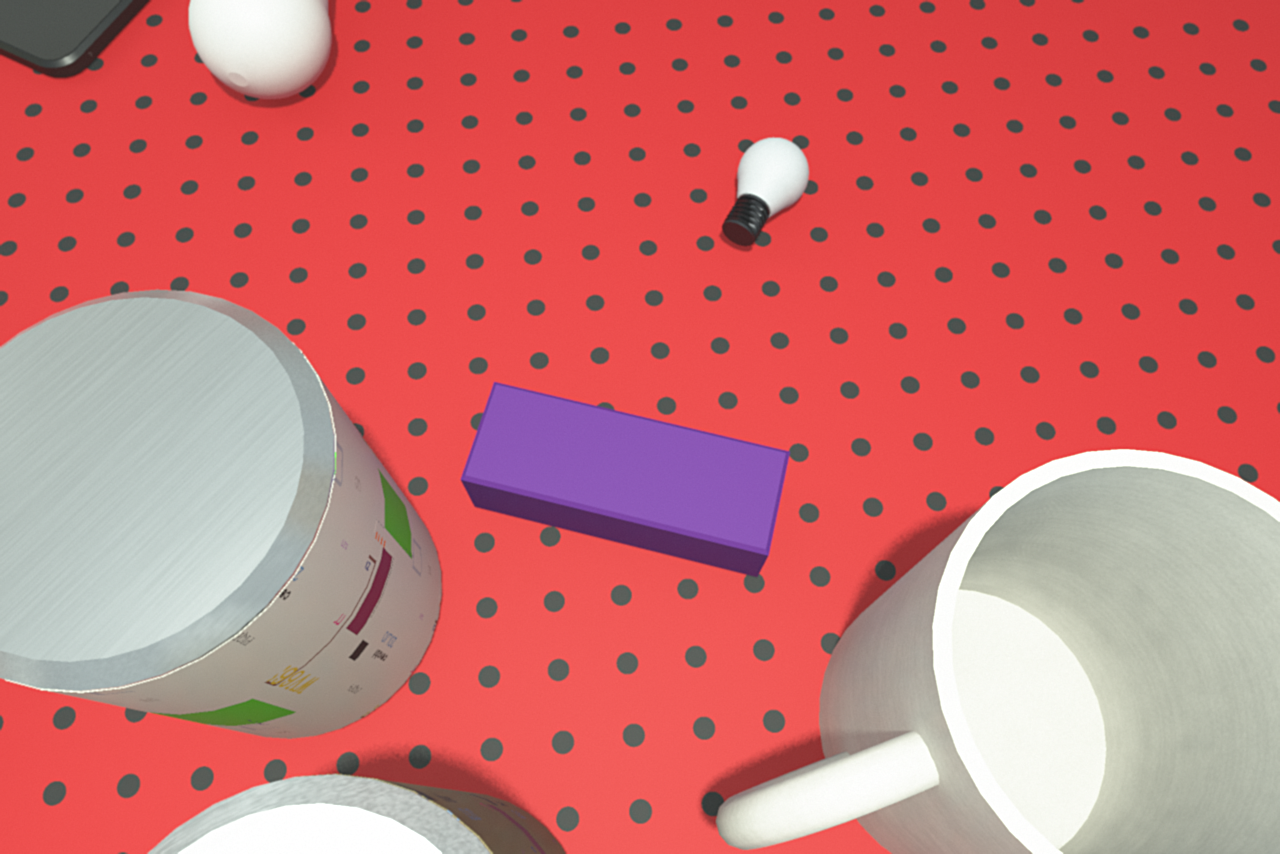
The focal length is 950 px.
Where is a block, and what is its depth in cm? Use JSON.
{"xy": [626, 478], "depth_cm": 25.0}
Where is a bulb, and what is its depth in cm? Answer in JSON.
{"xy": [765, 187], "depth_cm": 29.5}
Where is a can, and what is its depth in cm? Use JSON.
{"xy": [200, 524], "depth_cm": 15.8}
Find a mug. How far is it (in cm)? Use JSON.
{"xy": [1060, 678], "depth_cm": 25.3}
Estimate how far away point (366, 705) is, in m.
0.240
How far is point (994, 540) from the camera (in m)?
0.213
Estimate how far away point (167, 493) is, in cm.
16.0
